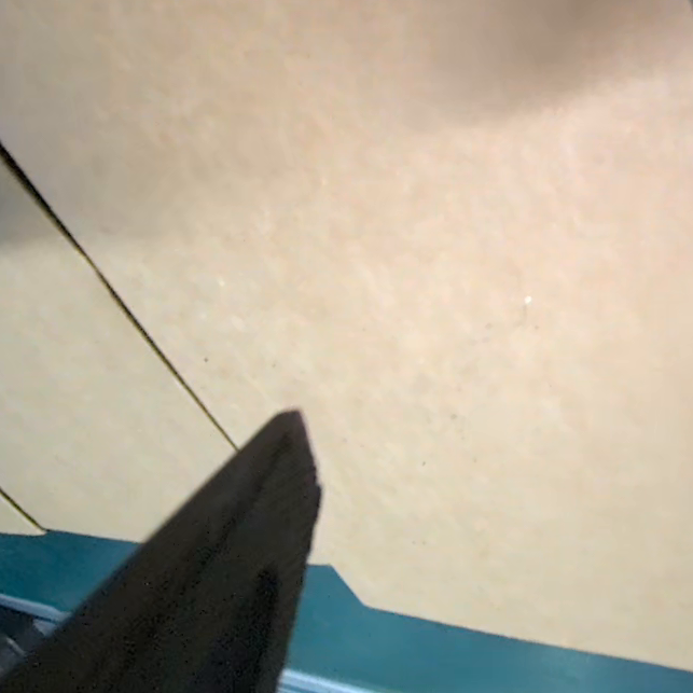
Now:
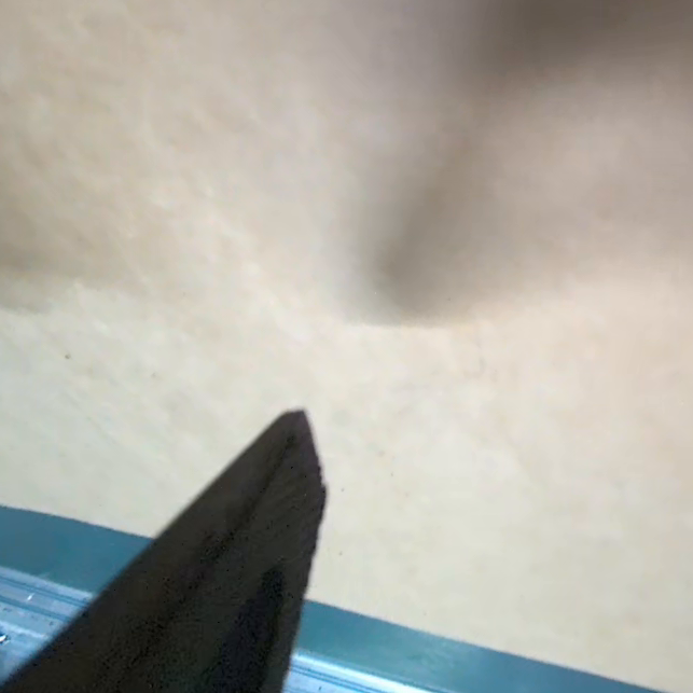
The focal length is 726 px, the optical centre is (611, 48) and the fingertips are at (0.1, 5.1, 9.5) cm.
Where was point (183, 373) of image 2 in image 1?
[297, 357]
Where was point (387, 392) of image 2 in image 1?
[455, 350]
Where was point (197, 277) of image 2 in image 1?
[313, 260]
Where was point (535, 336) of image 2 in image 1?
[563, 282]
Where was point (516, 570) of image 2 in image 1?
[572, 536]
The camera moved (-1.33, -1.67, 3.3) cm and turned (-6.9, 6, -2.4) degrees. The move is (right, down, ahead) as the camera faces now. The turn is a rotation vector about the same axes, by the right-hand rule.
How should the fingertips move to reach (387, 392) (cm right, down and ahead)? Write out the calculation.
Same point in image 1: (455, 350)
Lens distortion: small
With the camera's turn undone = (455, 350) rotated by (6.9, -6, 2.4) degrees = (371, 251)
Disparity in y = 251 - 392 = -141 px
Pixels from centre = 251 - 48 = 203 px
Depth = (focal length * move down - pixels from centre * move ahead) / disparity = (726 * (-1.67) - 203 * 3.3) / (-141) = (-1212.42 - 669.9) / (-141) = -1882.32 / (-141) = 13.3 cm
Right of the camera ~ -4.1 cm
Down from the camera ~ 5.9 cm
Offset = (right, down, depth) - fingertips = (-4.1, 5.9, 13.3) - (0.1, 5.1, 9.5) = (-4.2, 0.8, 3.8) cm
Between the fingers? no
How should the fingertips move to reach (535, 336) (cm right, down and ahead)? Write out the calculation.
Same point in image 1: (563, 282)
Lens distortion: small
With the camera's turn undone = (563, 282) rotated by (6.9, -6, 2.4) degrees = (481, 187)
Disparity in y = 187 - 336 = -149 px
Pixels from centre = 187 - 48 = 139 px
Depth = (focal length * move down - pixels from centre * move ahead) / disparity = (726 * (-1.67) - 139 * 3.3) / (-149) = (-1212.42 - 458.7) / (-149) = -1671.12 / (-149) = 11.2 cm
Right of the camera ~ -1.2 cm
Down from the camera ~ 4.2 cm
Offset = (right, down, depth) - fingertips = (-1.2, 4.2, 11.2) - (0.1, 5.1, 9.5) = (-1.3, -0.9, 1.7) cm
Between the fingers? no
